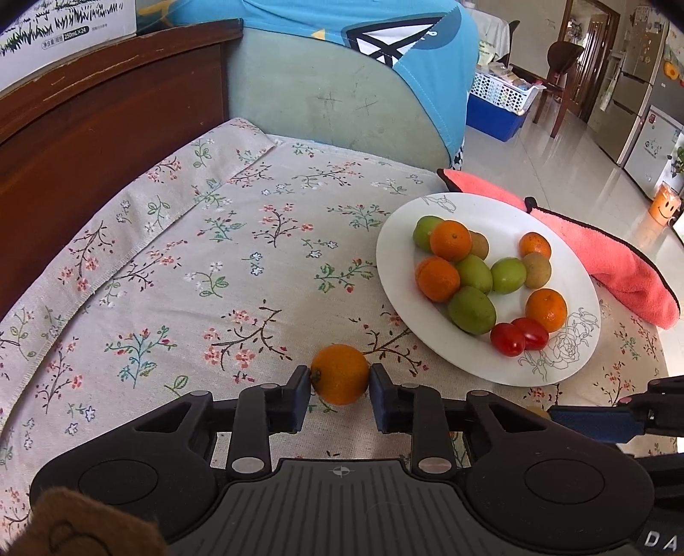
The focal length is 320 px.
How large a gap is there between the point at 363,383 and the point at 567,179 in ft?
5.774

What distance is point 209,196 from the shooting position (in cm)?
30.0

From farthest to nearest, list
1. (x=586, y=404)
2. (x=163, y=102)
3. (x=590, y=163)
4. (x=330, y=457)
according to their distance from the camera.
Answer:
(x=590, y=163) > (x=163, y=102) > (x=586, y=404) > (x=330, y=457)

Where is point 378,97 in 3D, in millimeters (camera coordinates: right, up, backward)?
(42, 237, -328)

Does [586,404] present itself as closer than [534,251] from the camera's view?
Yes

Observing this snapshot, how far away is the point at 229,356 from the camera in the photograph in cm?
18.4

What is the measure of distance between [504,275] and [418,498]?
204 millimetres

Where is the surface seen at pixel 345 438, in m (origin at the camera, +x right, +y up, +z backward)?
(0.001, -0.076, -0.160)

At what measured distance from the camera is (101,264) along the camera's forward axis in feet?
0.659

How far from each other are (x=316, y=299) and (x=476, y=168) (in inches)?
47.57

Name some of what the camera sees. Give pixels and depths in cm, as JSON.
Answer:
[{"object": "counter", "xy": [180, 274], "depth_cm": 22.3}, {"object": "orange", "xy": [340, 373], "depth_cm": 14.3}]

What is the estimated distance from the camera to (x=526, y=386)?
17.2 centimetres

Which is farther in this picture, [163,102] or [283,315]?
[163,102]

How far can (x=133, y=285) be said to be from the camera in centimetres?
21.3

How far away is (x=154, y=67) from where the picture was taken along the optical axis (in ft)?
0.687

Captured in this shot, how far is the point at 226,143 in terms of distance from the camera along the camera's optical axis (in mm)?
323

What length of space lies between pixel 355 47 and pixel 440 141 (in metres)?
0.156

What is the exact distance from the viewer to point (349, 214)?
0.291 metres
